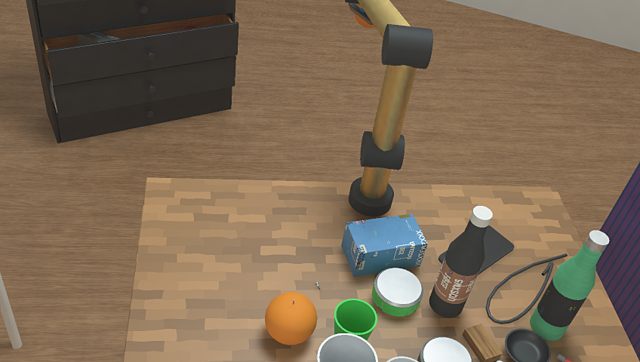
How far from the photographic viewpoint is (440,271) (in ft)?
3.787

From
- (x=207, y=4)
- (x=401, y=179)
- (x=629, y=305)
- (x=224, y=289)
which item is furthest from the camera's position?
(x=401, y=179)

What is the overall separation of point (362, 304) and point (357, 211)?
0.918 feet

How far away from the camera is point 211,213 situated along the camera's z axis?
4.271ft

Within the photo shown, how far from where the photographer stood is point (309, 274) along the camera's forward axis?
4.011 feet

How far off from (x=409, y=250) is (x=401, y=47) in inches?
14.05

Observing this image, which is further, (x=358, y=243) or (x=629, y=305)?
(x=629, y=305)

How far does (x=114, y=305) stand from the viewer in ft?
7.333

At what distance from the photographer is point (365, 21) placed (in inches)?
63.95

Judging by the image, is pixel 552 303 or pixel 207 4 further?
pixel 207 4

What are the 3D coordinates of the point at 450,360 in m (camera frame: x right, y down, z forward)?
(0.206, 0.283, 1.086)

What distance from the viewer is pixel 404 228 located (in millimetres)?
1242

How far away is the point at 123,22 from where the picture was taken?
8.260ft

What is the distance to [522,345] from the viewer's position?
1.162 meters

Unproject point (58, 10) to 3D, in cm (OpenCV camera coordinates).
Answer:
(-89.9, -58.8, 237.6)

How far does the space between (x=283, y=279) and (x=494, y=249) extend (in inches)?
16.17

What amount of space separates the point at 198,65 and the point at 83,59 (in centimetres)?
45.2
